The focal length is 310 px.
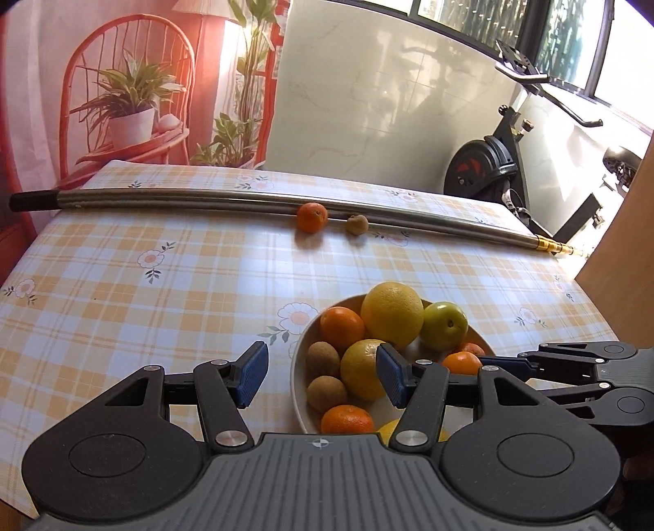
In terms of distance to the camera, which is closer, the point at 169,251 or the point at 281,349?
the point at 281,349

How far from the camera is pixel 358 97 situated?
125.9cm

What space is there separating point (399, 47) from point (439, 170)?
0.726 metres

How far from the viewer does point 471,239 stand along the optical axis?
46.9 centimetres

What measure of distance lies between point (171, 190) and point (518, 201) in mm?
1011

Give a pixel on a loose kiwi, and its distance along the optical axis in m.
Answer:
(357, 224), 0.394 m

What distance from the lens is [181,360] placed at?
8.79 inches

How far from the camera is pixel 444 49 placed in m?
1.111

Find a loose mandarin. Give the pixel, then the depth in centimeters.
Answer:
(312, 217), 37.0 centimeters

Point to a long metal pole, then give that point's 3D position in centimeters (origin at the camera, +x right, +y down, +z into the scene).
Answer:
(245, 200), at (-9.9, -10.0, 38.4)

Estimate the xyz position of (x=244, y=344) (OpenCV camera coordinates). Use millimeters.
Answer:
(-65, 57, 249)

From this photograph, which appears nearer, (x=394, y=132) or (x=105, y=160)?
(x=105, y=160)

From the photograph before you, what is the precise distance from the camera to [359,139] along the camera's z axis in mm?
1409

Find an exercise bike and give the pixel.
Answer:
(490, 171)

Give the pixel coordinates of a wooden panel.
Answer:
[625,265]

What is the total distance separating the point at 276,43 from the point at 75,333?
1.166 meters

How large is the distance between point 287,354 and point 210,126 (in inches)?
34.15

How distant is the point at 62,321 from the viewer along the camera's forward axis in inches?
8.32

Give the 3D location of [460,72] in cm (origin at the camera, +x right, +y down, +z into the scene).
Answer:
(71.5, -104.9, 119.3)

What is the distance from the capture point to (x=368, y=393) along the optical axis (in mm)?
206

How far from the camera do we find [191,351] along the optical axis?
0.761 feet

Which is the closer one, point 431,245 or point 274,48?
point 431,245
